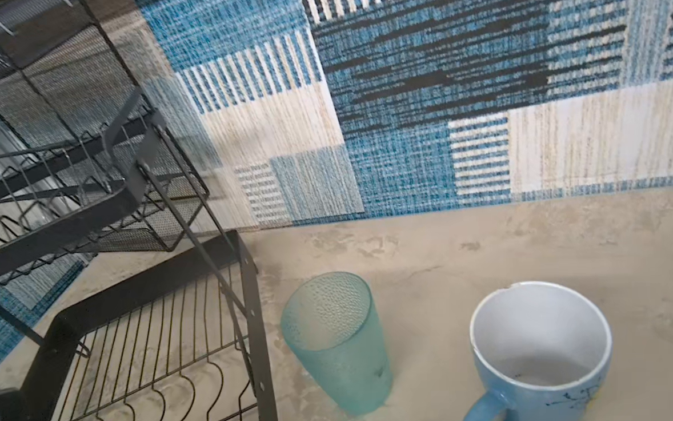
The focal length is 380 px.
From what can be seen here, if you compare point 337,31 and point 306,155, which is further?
point 306,155

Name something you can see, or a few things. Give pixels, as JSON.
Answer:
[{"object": "mug", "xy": [539, 360]}]

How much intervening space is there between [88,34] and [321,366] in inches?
21.16

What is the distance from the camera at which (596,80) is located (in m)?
0.445

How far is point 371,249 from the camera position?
20.90 inches

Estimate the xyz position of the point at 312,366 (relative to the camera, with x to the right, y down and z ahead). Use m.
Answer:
(-0.020, 0.119, 0.304)

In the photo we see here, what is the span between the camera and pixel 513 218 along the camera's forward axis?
490 mm

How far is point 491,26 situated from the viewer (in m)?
0.444

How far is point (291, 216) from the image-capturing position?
66.1 centimetres

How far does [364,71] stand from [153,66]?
30.1cm

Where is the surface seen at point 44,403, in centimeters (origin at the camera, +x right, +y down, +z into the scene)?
(-35.8, 22.0, 44.7)

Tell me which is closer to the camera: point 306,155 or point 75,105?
point 306,155

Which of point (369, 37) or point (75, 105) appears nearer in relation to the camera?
point (369, 37)

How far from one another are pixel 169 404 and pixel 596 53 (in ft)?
1.956

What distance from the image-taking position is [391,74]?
496mm

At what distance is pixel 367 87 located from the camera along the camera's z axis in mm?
512

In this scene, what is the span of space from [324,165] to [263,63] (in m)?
0.153

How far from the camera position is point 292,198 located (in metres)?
0.637
